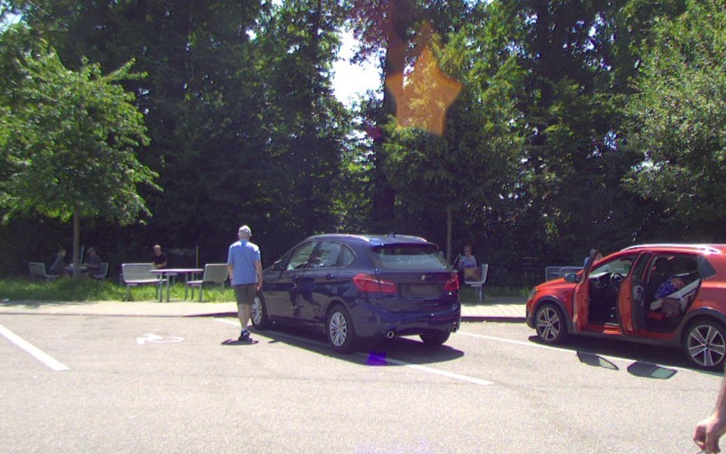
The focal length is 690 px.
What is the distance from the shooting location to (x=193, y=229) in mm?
27938

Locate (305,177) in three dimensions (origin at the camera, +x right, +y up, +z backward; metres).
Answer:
(-2.52, 2.12, -30.60)

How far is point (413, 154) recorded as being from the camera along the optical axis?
18426 millimetres

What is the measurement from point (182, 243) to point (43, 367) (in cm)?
2246

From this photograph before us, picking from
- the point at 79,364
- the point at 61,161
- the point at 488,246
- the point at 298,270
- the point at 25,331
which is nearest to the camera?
the point at 79,364

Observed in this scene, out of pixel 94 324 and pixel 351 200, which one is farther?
pixel 351 200

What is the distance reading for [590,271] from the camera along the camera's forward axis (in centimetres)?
983

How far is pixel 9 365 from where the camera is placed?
7995 mm

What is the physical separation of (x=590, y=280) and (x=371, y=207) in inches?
924

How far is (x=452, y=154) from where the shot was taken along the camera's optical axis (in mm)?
17525

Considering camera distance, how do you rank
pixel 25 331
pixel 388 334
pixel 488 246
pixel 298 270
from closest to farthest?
pixel 388 334
pixel 298 270
pixel 25 331
pixel 488 246

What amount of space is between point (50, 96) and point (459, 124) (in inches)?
437

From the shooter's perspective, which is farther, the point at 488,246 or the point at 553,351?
the point at 488,246

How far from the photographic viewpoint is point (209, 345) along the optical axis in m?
9.83

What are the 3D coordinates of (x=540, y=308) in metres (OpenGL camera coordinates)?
(2.71, -1.19, -10.48)

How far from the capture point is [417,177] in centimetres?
1867

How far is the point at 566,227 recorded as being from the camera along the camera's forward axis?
26118 mm

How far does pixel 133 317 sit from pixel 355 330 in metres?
5.96

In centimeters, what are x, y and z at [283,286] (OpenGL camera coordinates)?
(-121, -88, -1065)

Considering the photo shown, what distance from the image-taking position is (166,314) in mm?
13408

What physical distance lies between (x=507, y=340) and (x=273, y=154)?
1937 cm

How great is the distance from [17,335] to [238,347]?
3.67 m

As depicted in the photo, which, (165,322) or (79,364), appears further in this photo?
(165,322)
